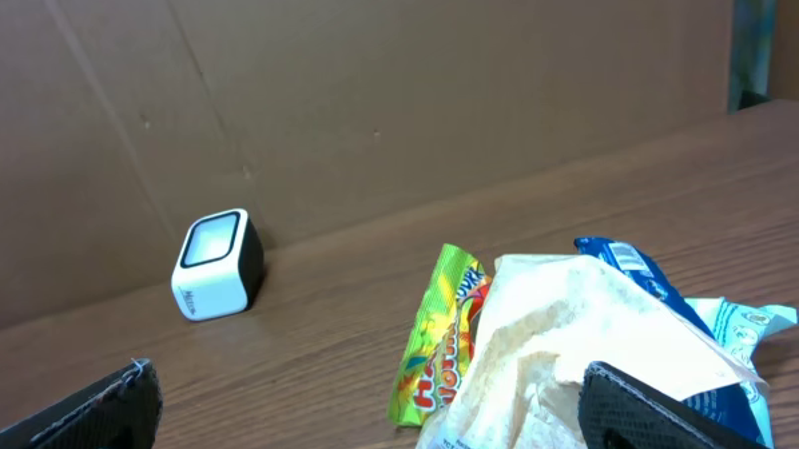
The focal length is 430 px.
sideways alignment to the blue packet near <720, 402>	right by 15.3 cm
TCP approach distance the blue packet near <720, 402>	6.7 cm
